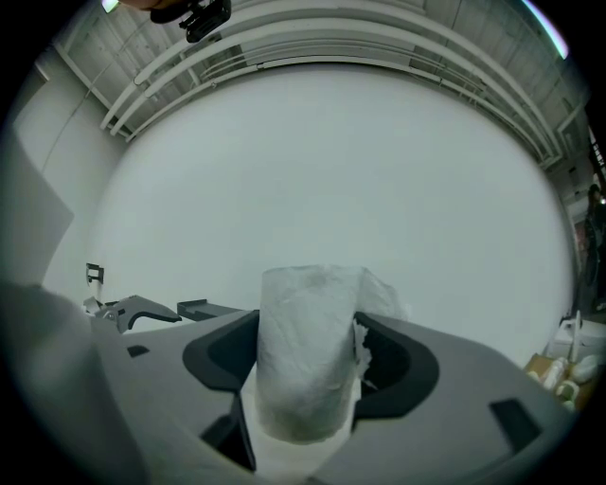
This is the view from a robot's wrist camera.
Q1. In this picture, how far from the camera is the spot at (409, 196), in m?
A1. 0.296 m

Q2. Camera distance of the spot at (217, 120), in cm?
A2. 46.2 cm

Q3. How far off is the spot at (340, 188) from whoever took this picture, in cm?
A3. 31.4 cm

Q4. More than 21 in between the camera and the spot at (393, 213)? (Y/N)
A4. N

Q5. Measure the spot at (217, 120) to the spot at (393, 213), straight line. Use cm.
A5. 77.2 cm

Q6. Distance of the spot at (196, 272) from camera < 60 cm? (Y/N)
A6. Y

